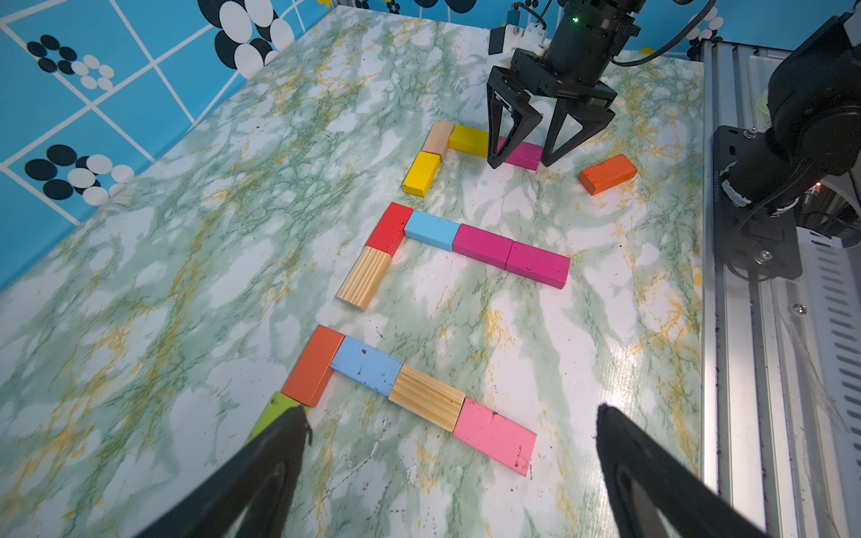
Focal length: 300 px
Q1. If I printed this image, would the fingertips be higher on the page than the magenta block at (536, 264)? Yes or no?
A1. No

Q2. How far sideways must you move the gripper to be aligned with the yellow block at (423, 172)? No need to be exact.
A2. 0.03 m to the left

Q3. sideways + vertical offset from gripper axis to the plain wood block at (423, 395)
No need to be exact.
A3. 0.02 m to the left, 0.13 m down

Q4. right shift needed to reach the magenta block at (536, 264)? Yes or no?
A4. Yes

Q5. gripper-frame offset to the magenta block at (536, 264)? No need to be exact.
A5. 0.09 m to the right, 0.06 m down, 0.21 m forward

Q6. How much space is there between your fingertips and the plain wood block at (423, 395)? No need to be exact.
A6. Around 0.17 m

